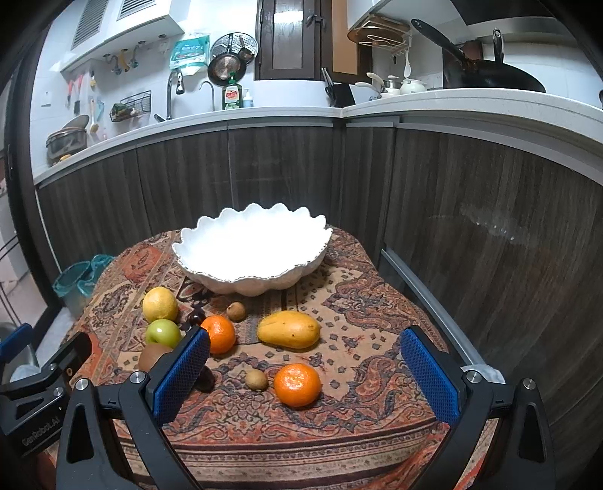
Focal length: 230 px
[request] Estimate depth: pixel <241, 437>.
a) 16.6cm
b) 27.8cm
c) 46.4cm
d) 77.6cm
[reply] a) 16.6cm
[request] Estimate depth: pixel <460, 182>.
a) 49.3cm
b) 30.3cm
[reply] b) 30.3cm
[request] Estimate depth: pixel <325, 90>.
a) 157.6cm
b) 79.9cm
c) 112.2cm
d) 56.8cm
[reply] c) 112.2cm
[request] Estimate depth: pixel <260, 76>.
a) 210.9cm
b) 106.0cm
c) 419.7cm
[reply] b) 106.0cm
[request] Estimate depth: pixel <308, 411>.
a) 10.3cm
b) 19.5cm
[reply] b) 19.5cm
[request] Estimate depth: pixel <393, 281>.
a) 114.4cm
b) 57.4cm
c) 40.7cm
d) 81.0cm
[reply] b) 57.4cm
